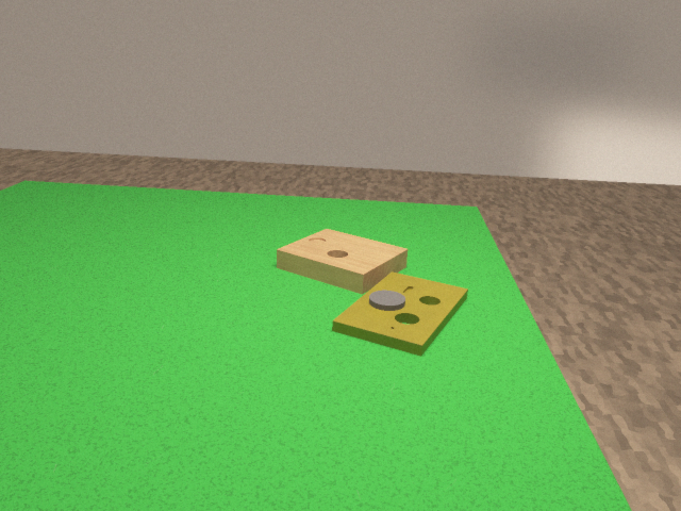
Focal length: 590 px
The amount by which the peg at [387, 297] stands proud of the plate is 0.9 cm.
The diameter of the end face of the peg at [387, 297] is 5.4 cm.
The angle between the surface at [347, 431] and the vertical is 90 deg.
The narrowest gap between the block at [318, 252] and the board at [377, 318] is 0.8 cm.
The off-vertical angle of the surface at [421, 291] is 89 deg.
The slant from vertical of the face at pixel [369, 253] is 90 deg.
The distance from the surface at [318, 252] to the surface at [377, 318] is 22.4 cm.
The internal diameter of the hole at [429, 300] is 3.2 cm.
